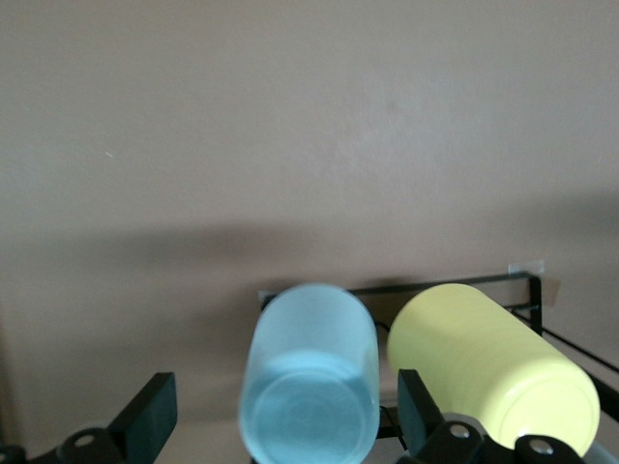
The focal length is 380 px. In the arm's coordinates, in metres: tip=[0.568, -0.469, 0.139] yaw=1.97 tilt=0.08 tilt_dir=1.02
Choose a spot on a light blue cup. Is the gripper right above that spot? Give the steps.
Light blue cup: at (311, 372)
Where the gripper would land: (289, 377)
Gap right in the image ≈ 0.010 m
Gap up in the image ≈ 0.008 m
Image right, in the arm's axes = (cos(yaw), sin(yaw)) = (cos(1.97), sin(1.97)) = (-0.389, 0.921)
Image up, in the arm's axes = (-sin(yaw), cos(yaw)) = (-0.921, -0.389)
Move = gap right · image right + gap up · image up = 0.010 · (-0.389, 0.921) + 0.008 · (-0.921, -0.389) = (-0.011, 0.006) m
Goal = tip + move = (0.568, -0.469) + (-0.011, 0.006) = (0.557, -0.463) m
Distance to move = √((-0.011)² + 0.006²) = 0.013 m
Lined up (within 0.02 m)? 0.013 < 0.02, so yes
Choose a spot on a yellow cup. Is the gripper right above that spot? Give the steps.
Yellow cup: at (488, 358)
Where the gripper would land: (289, 377)
Gap right in the image ≈ 0.087 m
Gap up in the image ≈ 0.008 m
Image right, in the arm's axes = (cos(yaw), sin(yaw)) = (cos(1.97), sin(1.97)) = (-0.389, 0.921)
Image up, in the arm's axes = (-sin(yaw), cos(yaw)) = (-0.921, -0.389)
Move = gap right · image right + gap up · image up = 0.087 · (-0.389, 0.921) + 0.008 · (-0.921, -0.389) = (-0.041, 0.077) m
Goal = tip + move = (0.568, -0.469) + (-0.041, 0.077) = (0.527, -0.392) m
Distance to move = √((-0.041)² + 0.077²) = 0.087 m
Lined up (within 0.02 m)? 0.087 ≥ 0.02, so no
